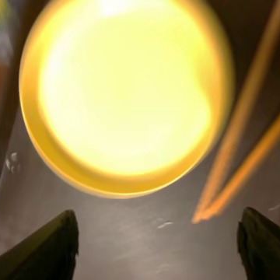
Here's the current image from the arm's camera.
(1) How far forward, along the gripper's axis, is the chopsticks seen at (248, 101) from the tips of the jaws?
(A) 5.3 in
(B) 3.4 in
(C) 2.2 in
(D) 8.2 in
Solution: A
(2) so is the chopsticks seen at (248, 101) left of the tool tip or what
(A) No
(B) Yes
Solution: A
